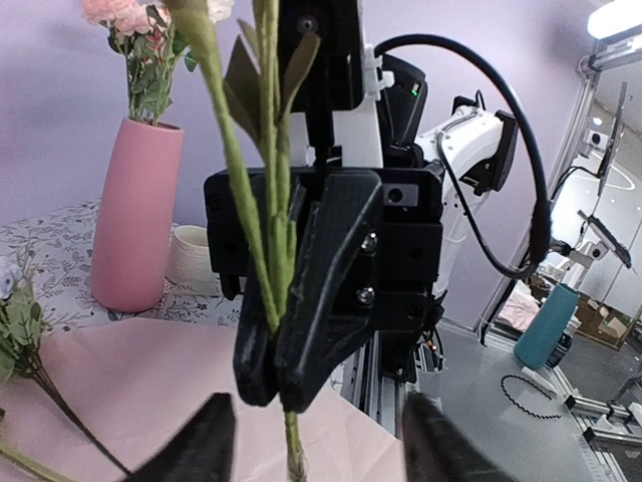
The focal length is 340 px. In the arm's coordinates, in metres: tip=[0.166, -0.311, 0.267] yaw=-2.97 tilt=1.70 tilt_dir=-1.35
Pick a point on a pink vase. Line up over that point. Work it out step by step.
Pink vase: pixel (130, 255)
Spot straight below the gripper: (318, 409)
Offset right in the picture ≈ -0.217 m
Offset up in the picture ≈ 0.311 m
Picture right, in the arm's axes = (cos(yaw), sin(yaw)) = (cos(-2.97), sin(-2.97)) = (-0.985, -0.171)
Picture up, in the arm's axes = (-sin(yaw), cos(yaw)) = (0.171, -0.985)
Move = offset right · picture right + offset up · picture up = -0.217 · (-0.985, -0.171) + 0.311 · (0.171, -0.985) = (0.267, -0.269) m
Target = tip + move = (0.166, -0.311) + (0.267, -0.269) = (0.433, -0.580) m
Length of the move = √(0.267² + (-0.269)²) = 0.379 m
Lined up to begin with (within 0.02 m)? 0.379 ≥ 0.02, so no
